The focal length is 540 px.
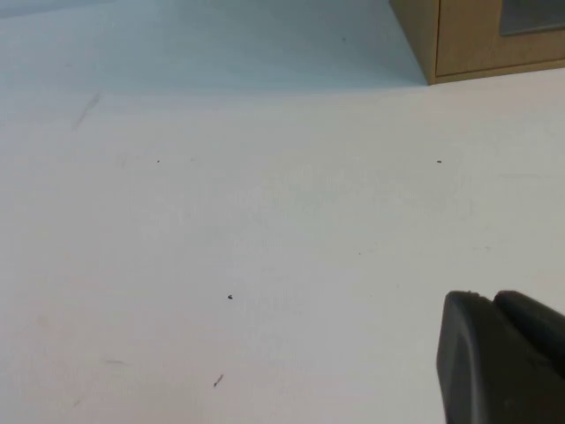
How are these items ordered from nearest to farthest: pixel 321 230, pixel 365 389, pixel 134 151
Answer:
1. pixel 365 389
2. pixel 321 230
3. pixel 134 151

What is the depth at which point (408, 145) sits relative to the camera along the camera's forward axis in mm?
250

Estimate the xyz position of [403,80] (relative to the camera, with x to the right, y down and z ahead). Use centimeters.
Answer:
(6.3, -7.2, 28.6)

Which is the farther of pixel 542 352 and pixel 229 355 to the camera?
pixel 229 355

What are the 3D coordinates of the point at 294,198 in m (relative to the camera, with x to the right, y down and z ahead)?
(0.004, -0.008, 0.230)

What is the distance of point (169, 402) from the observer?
0.171 m

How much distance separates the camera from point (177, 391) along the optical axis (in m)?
0.174

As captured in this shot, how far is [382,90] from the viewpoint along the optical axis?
281 mm

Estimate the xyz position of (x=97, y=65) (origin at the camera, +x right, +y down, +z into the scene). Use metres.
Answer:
(-0.126, -0.102, 0.365)

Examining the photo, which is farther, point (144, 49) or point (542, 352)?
point (144, 49)

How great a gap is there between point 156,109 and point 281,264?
14.5cm

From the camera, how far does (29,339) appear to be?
0.653 feet

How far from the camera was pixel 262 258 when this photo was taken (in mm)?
208

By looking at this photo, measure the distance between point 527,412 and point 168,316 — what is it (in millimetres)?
144

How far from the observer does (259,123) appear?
0.276 metres

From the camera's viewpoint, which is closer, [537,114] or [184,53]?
[537,114]

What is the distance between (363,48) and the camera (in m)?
0.321

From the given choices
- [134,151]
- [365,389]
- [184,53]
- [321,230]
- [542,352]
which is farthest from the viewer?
[184,53]

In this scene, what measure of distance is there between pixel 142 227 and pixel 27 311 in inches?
2.14

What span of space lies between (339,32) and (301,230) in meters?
0.179

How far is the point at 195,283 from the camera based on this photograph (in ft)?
0.671

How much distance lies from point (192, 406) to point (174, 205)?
0.097m

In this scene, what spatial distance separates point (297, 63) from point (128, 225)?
0.149 metres
